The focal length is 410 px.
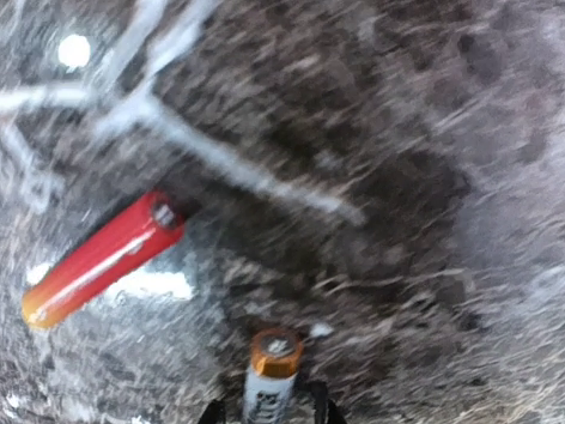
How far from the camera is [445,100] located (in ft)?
0.217

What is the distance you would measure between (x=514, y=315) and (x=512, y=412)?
0.038 meters

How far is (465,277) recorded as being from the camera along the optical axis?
0.079m

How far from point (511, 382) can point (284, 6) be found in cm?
10.3

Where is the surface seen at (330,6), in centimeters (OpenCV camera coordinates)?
(0.8, -3.4, 6.1)

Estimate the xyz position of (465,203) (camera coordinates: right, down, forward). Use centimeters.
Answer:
(3.5, -0.2, 7.3)

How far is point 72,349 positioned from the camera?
91mm

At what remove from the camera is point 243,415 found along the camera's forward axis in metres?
0.088

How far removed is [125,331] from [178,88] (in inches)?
2.21

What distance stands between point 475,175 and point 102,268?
0.236 ft

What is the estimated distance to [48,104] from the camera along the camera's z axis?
0.224 feet

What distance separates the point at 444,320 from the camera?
0.272ft

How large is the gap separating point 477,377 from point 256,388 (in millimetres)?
55

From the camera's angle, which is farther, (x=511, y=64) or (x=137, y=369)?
(x=137, y=369)

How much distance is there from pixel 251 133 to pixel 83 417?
9.8 centimetres

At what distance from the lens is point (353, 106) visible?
0.067 meters

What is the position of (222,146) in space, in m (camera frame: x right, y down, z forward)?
(-0.011, -0.011, 0.071)

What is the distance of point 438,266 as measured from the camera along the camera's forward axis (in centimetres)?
7.8

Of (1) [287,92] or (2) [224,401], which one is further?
(2) [224,401]

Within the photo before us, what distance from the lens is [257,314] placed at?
0.084 m

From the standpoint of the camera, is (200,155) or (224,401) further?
(224,401)
